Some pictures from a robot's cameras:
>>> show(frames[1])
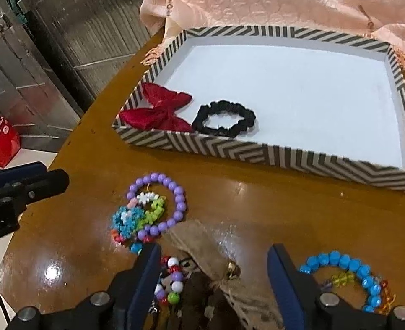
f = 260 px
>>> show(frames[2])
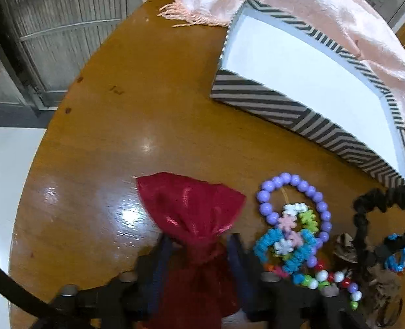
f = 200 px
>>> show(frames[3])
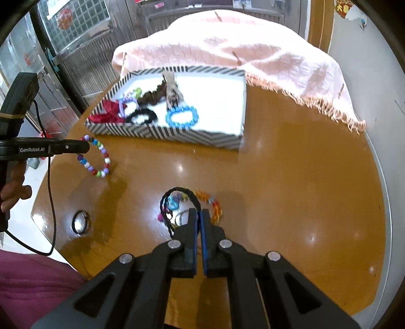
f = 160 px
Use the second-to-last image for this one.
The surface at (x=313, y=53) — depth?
around 261 mm
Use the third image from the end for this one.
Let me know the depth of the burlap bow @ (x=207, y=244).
around 191 mm
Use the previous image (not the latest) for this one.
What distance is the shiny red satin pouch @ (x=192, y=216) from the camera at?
around 108 mm
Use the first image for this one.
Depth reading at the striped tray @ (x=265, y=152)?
around 227 mm
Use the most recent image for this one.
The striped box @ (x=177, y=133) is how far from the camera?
around 234 mm
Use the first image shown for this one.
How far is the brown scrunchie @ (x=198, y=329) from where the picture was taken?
around 161 mm
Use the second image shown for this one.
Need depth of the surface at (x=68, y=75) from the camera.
around 833 mm
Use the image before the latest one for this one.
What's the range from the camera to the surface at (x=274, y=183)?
around 147 mm
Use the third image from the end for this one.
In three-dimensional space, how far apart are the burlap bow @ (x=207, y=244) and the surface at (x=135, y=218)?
around 78 mm
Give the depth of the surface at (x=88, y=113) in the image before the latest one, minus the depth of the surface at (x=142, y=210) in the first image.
-88 mm
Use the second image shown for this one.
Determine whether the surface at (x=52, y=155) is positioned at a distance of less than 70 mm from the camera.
no
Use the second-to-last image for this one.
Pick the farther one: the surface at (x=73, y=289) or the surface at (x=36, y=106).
the surface at (x=36, y=106)
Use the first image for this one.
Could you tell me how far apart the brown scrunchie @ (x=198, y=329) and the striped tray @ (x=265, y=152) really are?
around 159 mm
